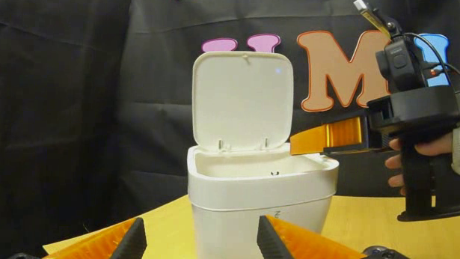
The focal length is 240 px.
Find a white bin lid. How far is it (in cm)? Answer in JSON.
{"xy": [241, 79], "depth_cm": 42.5}
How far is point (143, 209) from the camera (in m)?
1.111
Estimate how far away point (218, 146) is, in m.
0.458
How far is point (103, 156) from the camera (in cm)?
94.1
